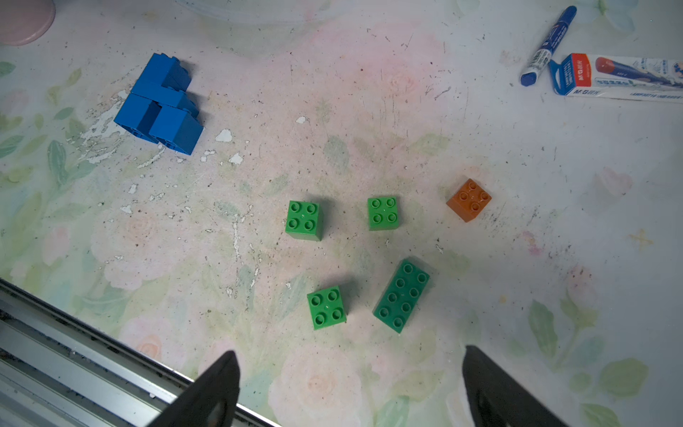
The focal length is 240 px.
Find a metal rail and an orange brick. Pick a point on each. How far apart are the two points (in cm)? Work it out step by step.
Metal rail: pixel (73, 350), depth: about 26.2 cm
Orange brick: pixel (469, 199), depth: about 26.2 cm
Gap across the image: about 45.9 cm
Depth gap = 26.2 - 26.2 = 0.0 cm
Distance = sqrt(gap across the image^2 + depth gap^2) = sqrt(45.9^2 + 0.0^2) = 45.9 cm
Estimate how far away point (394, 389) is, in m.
0.244
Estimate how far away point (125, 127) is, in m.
0.291
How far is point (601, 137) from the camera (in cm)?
29.4
